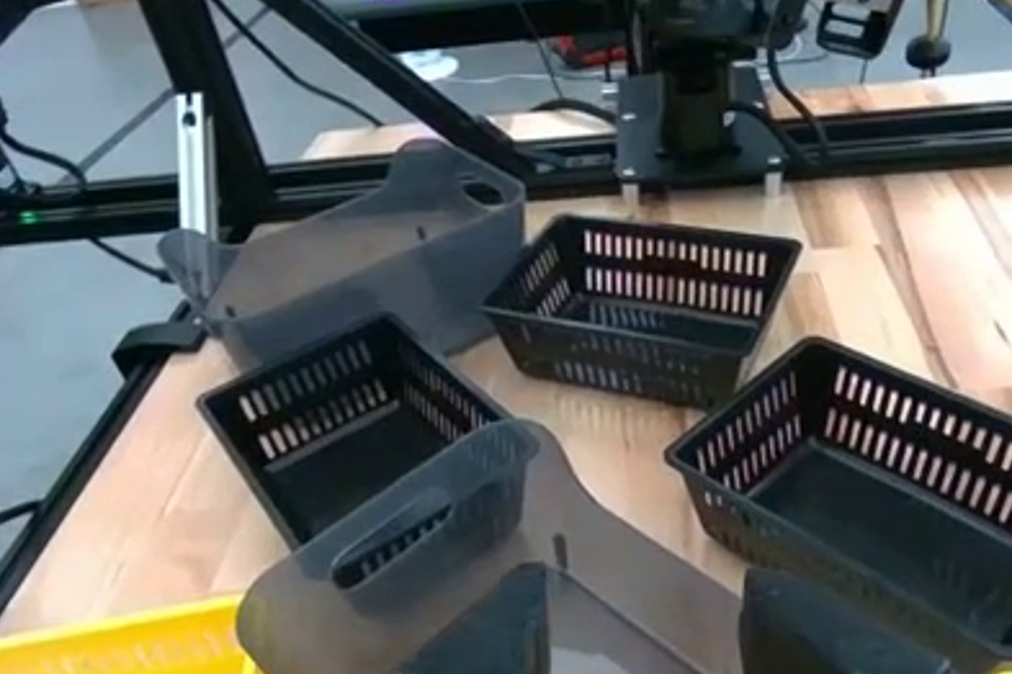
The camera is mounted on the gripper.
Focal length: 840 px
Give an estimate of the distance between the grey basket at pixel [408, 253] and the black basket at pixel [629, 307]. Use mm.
Looks like 147 mm.
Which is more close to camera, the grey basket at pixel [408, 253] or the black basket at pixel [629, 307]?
The grey basket, by the look of it.
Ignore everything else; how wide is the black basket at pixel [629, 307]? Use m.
Roughly 0.162 m.
